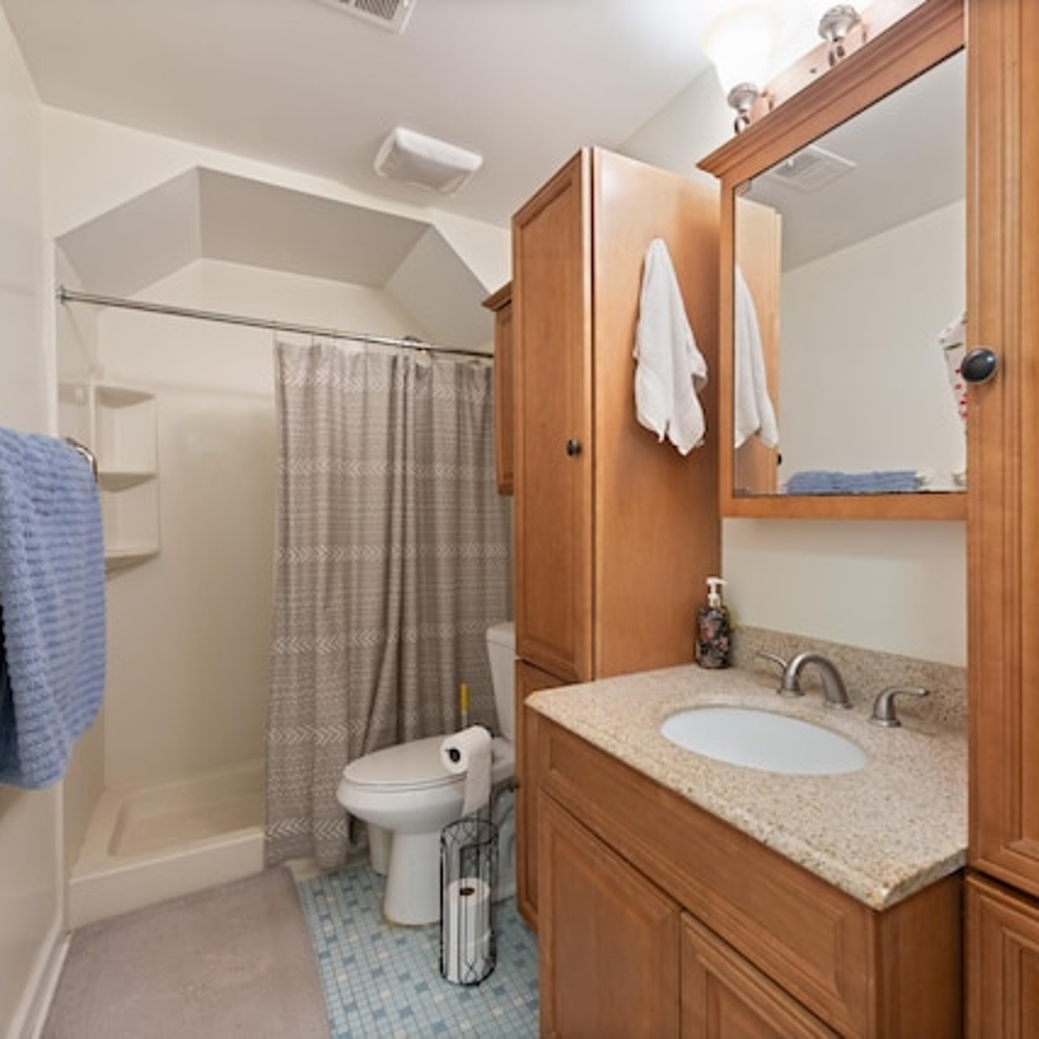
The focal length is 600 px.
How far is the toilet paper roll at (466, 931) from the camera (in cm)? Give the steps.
Opposite edges: (466, 877), (466, 985)
Actual size ≈ 28.4 cm
Size in the image = 985 - 877 = 108 px
Depth = focal length × actual size / size in the image = 600 × 28.4 / 108 = 157.8 cm
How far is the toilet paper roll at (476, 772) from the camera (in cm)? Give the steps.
Opposite edges: (458, 731), (486, 807)
Actual size ≈ 23.4 cm
Size in the image = √((486 - 458)² + (807 - 731)²) = 81 px
Depth = focal length × actual size / size in the image = 600 × 23.4 / 81 = 173.3 cm
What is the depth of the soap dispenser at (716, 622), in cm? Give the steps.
Opposite edges: (714, 575), (714, 669)
Actual size ≈ 22.6 cm
Size in the image = 669 - 575 = 94 px
Depth = focal length × actual size / size in the image = 600 × 22.6 / 94 = 144.3 cm
